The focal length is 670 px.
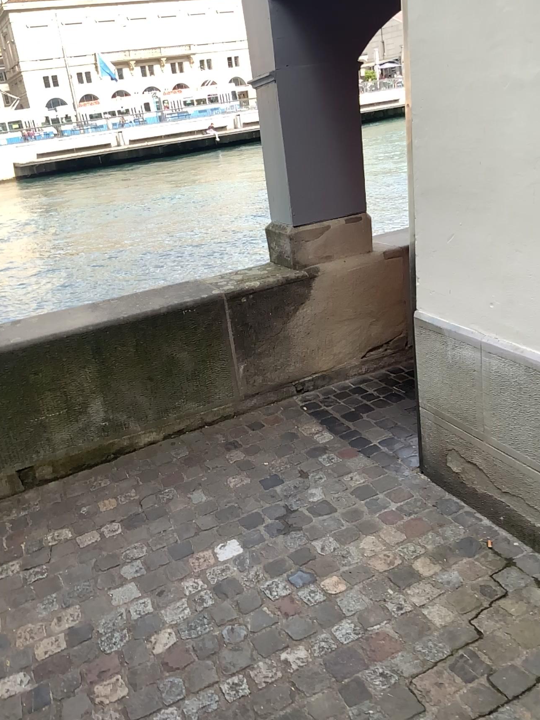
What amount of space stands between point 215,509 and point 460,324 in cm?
126

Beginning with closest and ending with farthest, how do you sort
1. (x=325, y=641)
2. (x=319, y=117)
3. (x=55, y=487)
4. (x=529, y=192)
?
(x=529, y=192) → (x=325, y=641) → (x=55, y=487) → (x=319, y=117)

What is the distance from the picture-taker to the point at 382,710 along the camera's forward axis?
70.0 inches

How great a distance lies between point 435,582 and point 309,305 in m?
1.78

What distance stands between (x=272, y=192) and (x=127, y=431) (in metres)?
1.44

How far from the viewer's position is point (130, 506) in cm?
291

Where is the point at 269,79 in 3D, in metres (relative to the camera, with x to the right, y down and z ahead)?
(-0.01, -1.39, 3.28)

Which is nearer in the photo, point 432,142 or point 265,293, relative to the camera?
point 432,142

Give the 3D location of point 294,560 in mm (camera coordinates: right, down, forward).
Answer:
(87, 721, 2421)

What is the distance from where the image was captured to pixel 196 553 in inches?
99.8

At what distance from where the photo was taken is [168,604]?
229 cm

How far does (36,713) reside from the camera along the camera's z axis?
1.94 meters

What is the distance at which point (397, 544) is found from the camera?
2.41 metres

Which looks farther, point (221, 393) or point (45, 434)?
point (221, 393)

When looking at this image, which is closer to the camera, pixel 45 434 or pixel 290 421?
pixel 45 434

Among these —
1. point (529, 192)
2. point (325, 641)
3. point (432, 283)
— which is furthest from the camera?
point (432, 283)

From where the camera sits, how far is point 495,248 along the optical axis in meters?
2.06

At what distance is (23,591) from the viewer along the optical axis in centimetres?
248

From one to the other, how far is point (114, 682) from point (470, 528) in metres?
1.30

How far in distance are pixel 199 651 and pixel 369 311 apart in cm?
222

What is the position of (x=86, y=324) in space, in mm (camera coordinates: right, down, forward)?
(-876, -170, 3194)

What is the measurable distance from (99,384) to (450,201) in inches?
73.8

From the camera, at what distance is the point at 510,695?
5.75 ft
